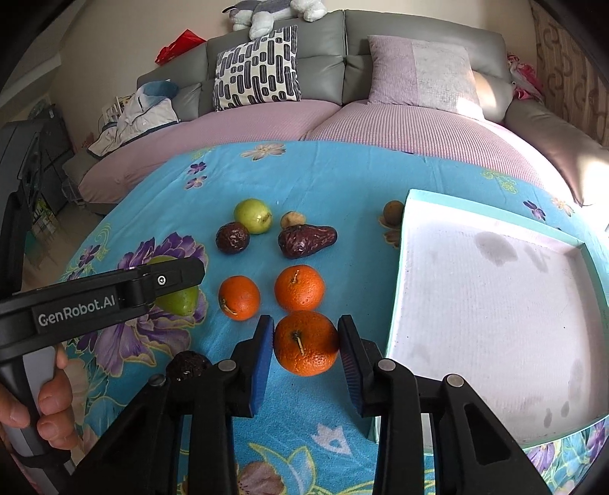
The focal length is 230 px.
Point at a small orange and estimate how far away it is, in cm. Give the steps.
Position in the image: (238, 294)
Endpoints: (239, 275), (239, 320)
Size in the image = 320 - 275 = 45 px
Actual size ~ 3.5 cm
Distance = focal length * actual size / size in the image = 230 * 3.5 / 45 = 17.9 cm
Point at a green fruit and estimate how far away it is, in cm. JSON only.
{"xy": [252, 212], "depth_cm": 23.6}
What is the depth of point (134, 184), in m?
0.707
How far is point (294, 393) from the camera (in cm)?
14.0
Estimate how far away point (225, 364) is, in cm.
7.8
